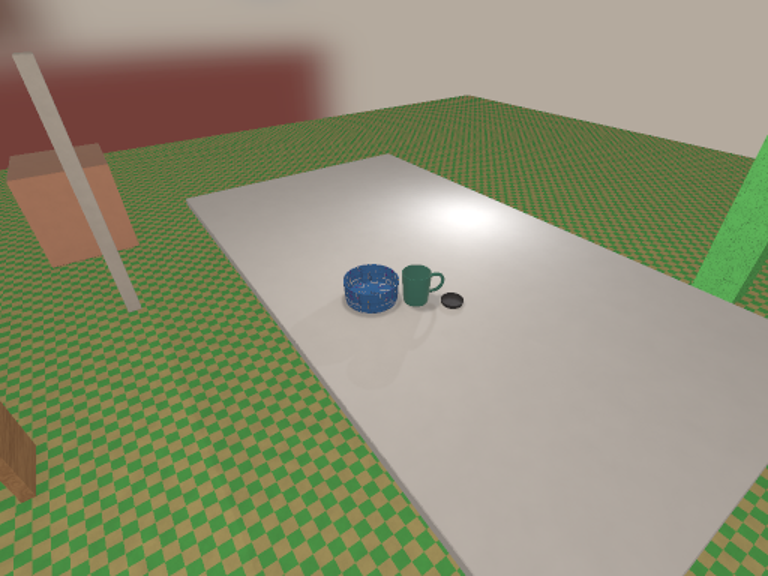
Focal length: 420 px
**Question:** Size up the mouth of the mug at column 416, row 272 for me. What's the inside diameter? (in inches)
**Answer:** 3.0

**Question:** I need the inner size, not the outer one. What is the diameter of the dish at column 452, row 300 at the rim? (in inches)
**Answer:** 2.4

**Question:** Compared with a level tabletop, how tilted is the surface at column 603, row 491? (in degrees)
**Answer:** 0

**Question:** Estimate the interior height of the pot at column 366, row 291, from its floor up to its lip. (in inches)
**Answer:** 2.2

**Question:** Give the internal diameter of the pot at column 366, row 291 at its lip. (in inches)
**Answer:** 5.7

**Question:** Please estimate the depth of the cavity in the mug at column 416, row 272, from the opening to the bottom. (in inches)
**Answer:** 3.4

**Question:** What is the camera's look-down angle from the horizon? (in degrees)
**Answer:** 35

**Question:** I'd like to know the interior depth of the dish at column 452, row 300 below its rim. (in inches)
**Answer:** 0.3

